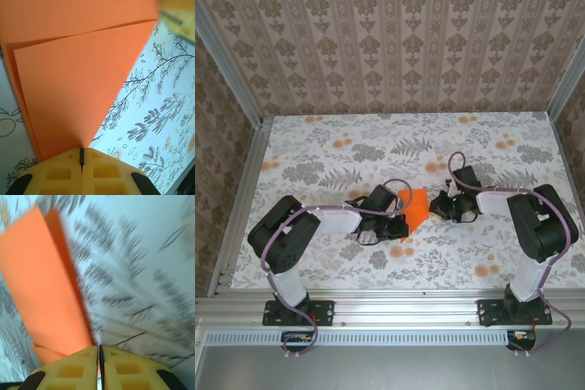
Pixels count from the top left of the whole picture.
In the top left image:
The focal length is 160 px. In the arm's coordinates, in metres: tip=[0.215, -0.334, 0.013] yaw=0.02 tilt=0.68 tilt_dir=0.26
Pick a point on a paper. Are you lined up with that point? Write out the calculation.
Paper: pixel (69, 77)
Spot straight below the gripper: (79, 154)
Gap right in the image ≈ -0.006 m
Gap up in the image ≈ 0.047 m
Image right, in the arm's axes = (cos(yaw), sin(yaw)) = (cos(0.02), sin(0.02)) = (1.000, 0.020)
Image up, in the arm's axes = (-sin(yaw), cos(yaw)) = (-0.020, 1.000)
Move = gap right × image right + gap up × image up = -0.006 × (1.000, 0.020) + 0.047 × (-0.020, 1.000) = (-0.007, 0.047) m
Target = tip + move = (0.215, -0.334) + (-0.007, 0.047) = (0.208, -0.287) m
Length of the move = √((-0.007)² + 0.047²) = 0.048 m
Lined up (within 0.02 m)? 0.048 ≥ 0.02, so no
